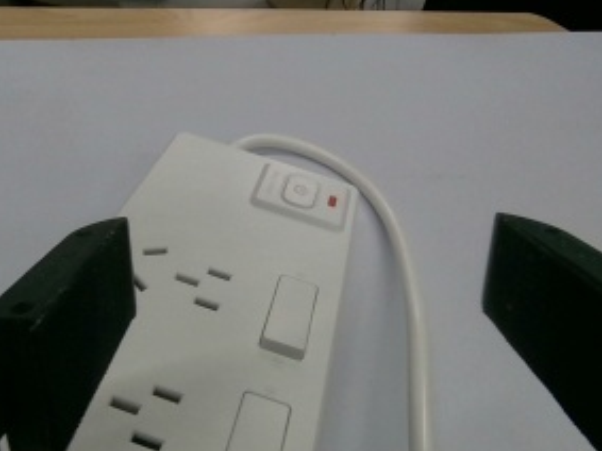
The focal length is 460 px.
1. At what distance from the camera does the point at (x=132, y=20) appear (mm)? Number only.
349
2. What distance separates the point at (x=290, y=67) from the camera (mm)? Number only.
321
3. what is distance of the point at (x=205, y=220) to the camera
Give it in mm. Number only.
170
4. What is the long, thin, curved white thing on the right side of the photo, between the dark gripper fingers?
It is an electrical cable.
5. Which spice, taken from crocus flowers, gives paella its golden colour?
Saffron
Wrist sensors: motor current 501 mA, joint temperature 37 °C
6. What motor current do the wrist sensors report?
501 mA
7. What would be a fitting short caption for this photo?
White power strip between gripper fingers
8. Is the point at (x=330, y=258) at a shallower depth than the strip at (x=237, y=311)? (yes/no)
no
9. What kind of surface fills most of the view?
A plain, pale tabletop
